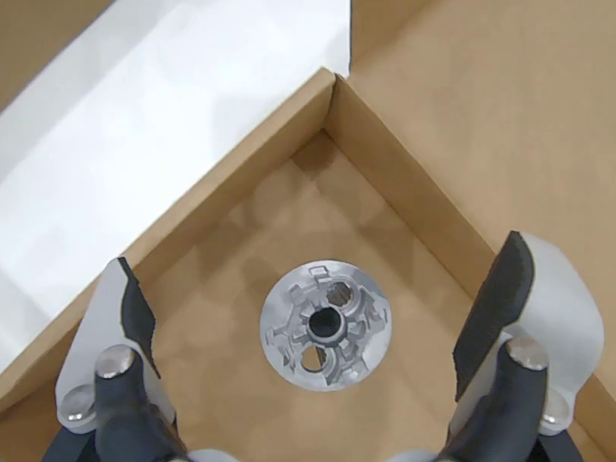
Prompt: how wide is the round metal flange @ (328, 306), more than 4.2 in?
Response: no

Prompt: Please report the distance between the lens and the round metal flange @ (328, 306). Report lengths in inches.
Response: 6.1 in

